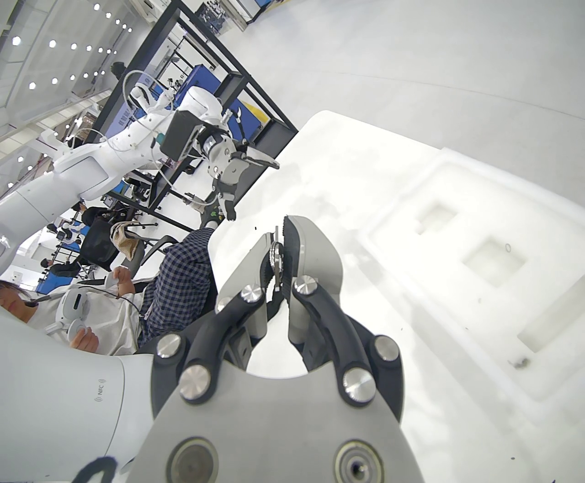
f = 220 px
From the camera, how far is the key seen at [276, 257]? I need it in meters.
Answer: 0.112
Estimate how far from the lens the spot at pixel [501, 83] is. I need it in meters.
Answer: 0.911
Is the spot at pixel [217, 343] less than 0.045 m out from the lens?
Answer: No
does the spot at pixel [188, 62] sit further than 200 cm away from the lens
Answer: Yes
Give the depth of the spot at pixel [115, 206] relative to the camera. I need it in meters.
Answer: 3.295
